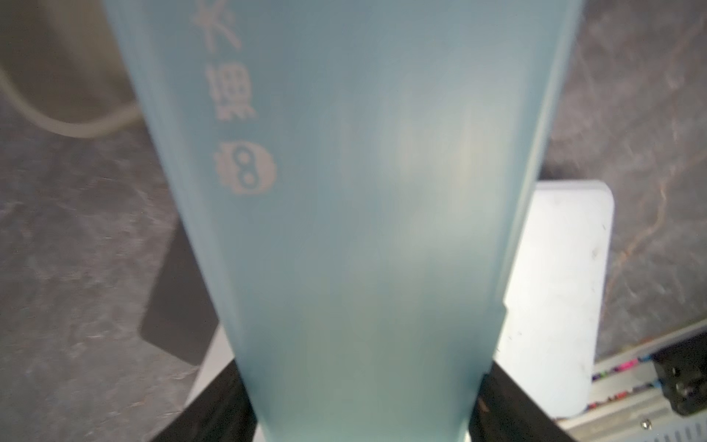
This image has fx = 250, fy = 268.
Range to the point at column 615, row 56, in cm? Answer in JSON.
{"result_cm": 20.5}
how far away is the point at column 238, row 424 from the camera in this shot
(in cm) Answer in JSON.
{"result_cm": 6.7}
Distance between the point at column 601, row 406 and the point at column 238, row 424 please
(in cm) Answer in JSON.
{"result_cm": 37.1}
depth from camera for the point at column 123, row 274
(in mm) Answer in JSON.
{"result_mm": 262}
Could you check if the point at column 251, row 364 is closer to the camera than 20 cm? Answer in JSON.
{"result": true}
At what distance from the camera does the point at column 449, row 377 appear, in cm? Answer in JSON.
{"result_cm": 6.8}
